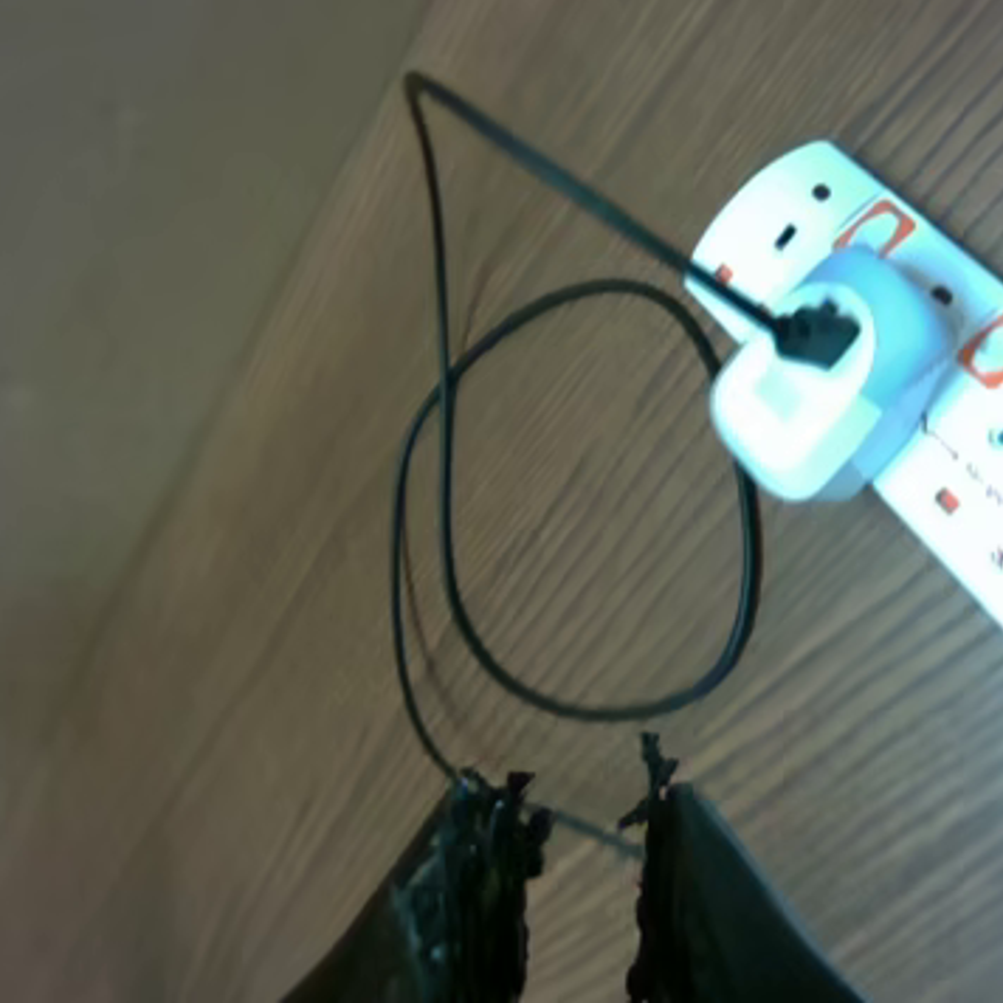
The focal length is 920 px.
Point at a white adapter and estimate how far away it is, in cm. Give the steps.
Position in the image: (812, 421)
Endpoints: (753, 478), (914, 286)
Apparent size = √((914 − 753)² + (478 − 286)²) = 251 px
Actual size ≈ 6.7 cm
Depth = focal length × actual size / apparent size = 920 × 6.7 / 251 = 24.6 cm
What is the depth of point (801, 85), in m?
0.322
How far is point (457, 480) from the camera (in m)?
0.430
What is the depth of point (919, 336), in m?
0.234
